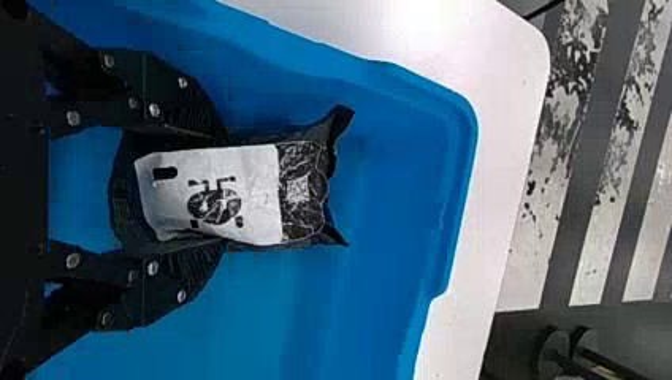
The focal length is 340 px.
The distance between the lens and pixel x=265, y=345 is 24.2 centimetres.
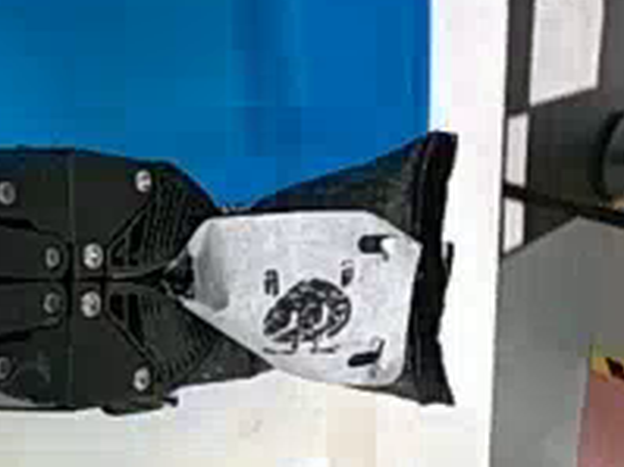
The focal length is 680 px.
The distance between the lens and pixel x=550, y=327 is 237.1 centimetres.
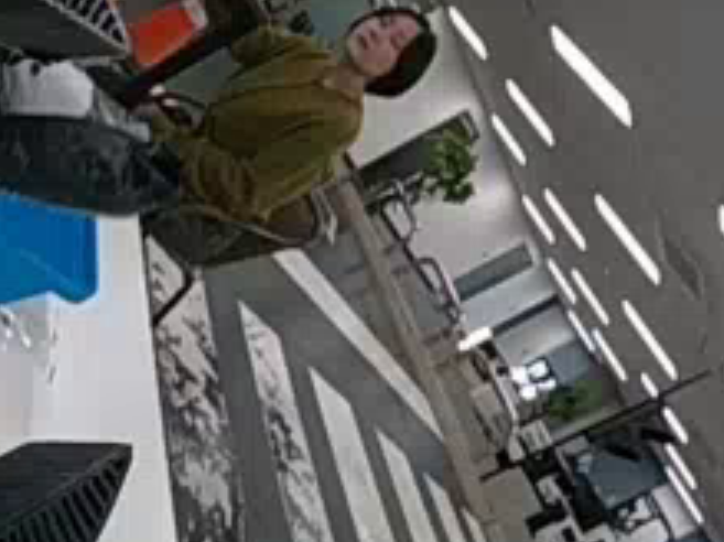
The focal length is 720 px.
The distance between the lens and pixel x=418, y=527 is 450.7 centimetres.
